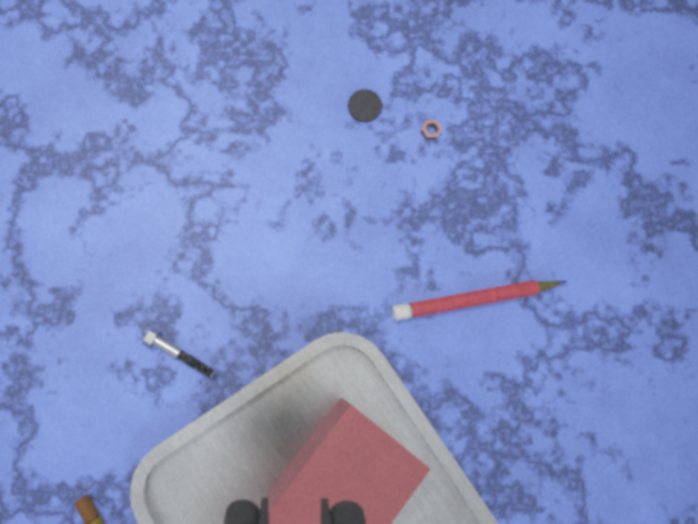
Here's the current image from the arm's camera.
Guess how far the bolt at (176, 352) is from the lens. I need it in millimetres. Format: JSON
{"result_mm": 301}
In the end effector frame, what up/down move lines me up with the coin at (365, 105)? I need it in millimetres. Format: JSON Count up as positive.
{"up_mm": 84}
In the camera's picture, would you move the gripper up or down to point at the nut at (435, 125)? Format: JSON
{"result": "up"}
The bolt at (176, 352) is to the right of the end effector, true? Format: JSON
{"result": false}
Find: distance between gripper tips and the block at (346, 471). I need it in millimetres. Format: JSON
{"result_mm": 145}
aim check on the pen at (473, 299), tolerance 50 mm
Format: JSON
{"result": false}
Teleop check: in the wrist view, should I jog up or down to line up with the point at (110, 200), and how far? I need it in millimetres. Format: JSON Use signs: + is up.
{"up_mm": 33}
